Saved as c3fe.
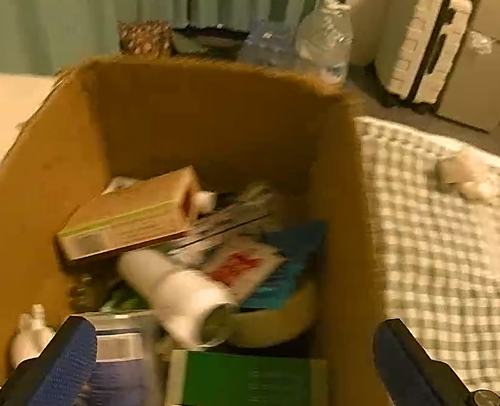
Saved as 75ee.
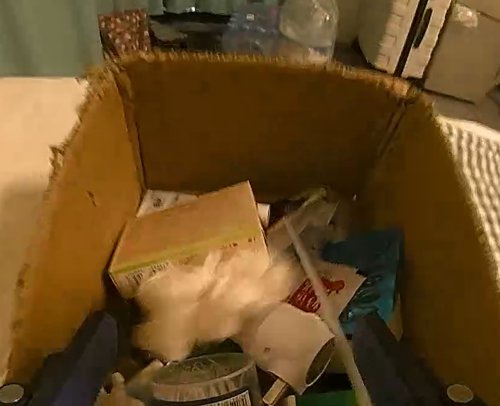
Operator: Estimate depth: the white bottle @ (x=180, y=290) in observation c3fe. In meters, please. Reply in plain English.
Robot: Relative to the camera, the white bottle @ (x=180, y=290) in observation c3fe sits at a depth of 0.240 m.
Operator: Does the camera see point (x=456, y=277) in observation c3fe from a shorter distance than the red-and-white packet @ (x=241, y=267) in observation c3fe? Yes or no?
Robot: no
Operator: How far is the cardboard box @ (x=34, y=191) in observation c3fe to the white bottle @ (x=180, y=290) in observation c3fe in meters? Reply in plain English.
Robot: A straight line from the cardboard box @ (x=34, y=191) in observation c3fe to the white bottle @ (x=180, y=290) in observation c3fe would be 0.128 m long.
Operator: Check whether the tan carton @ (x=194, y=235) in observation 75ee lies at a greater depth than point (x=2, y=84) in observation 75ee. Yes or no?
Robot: no
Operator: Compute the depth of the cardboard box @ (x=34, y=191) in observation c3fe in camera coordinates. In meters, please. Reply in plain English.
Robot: Measured from the camera, the cardboard box @ (x=34, y=191) in observation c3fe is 0.240 m away.
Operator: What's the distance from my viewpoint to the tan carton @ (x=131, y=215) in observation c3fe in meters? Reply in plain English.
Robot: The estimated depth of the tan carton @ (x=131, y=215) in observation c3fe from the camera is 0.271 m.
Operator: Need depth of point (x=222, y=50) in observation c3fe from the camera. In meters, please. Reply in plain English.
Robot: The depth of point (x=222, y=50) in observation c3fe is 1.775 m.
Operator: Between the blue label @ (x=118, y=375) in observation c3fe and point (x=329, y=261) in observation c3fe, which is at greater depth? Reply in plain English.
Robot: Comparing how far the blue label @ (x=118, y=375) in observation c3fe and point (x=329, y=261) in observation c3fe are from the camera, the farther is point (x=329, y=261) in observation c3fe.
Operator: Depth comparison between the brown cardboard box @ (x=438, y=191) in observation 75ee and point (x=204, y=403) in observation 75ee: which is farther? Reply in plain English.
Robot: Of the two, the brown cardboard box @ (x=438, y=191) in observation 75ee and point (x=204, y=403) in observation 75ee, the farther is the brown cardboard box @ (x=438, y=191) in observation 75ee.
